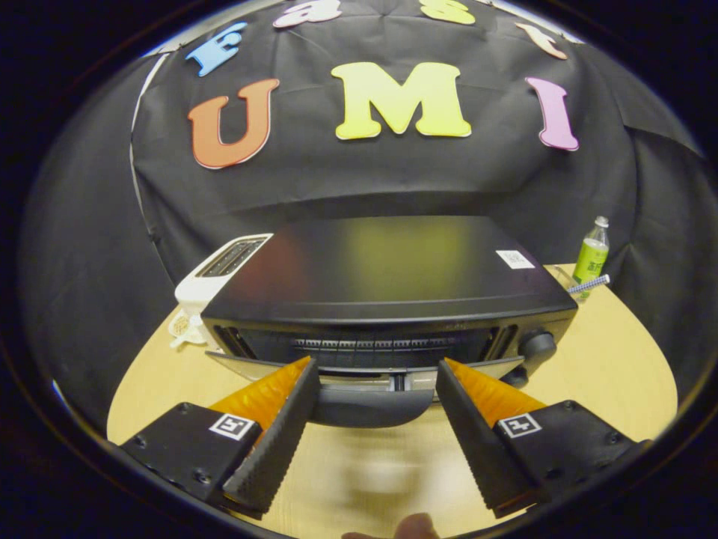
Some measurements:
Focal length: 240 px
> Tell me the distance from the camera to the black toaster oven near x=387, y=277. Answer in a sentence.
The z-distance from the camera to the black toaster oven near x=387, y=277 is 19.8 cm.
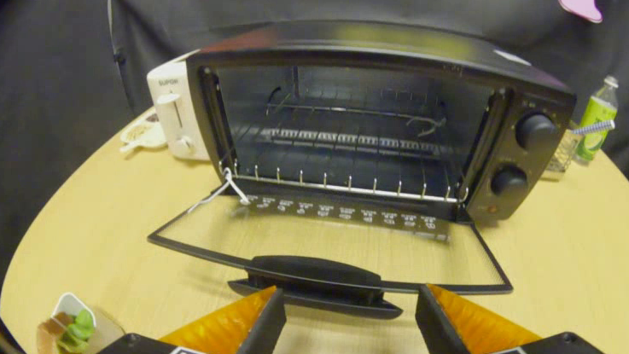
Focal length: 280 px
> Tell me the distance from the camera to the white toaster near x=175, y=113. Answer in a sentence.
The z-distance from the camera to the white toaster near x=175, y=113 is 33.0 cm.
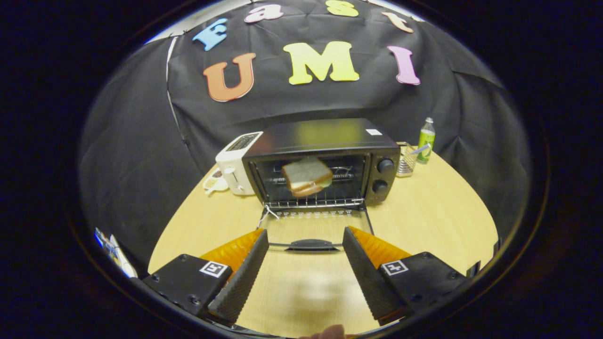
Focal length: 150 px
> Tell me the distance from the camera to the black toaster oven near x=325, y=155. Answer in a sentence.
The z-distance from the camera to the black toaster oven near x=325, y=155 is 27.7 cm.
